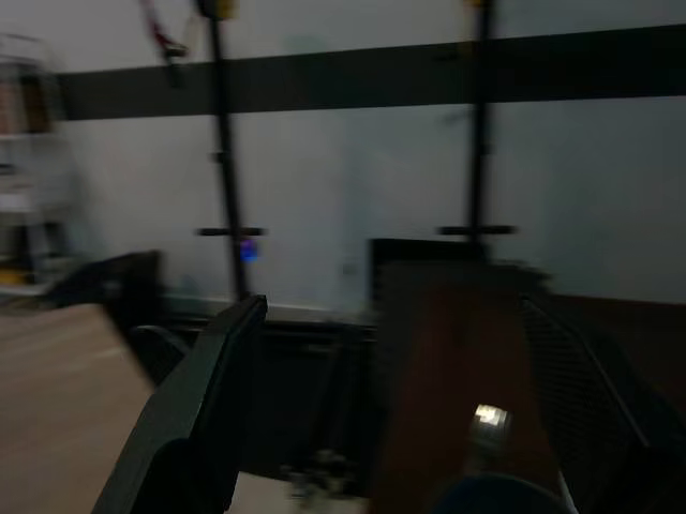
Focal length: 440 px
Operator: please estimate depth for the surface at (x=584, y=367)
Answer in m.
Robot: 0.080 metres
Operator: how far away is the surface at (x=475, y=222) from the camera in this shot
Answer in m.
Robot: 1.272 metres
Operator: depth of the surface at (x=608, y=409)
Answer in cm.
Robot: 7.2 centimetres
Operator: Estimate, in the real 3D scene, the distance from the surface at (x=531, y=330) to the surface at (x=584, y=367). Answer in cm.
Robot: 2.1 centimetres
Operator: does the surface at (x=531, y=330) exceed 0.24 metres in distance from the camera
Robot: nope
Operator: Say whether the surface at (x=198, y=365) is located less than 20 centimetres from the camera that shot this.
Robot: yep
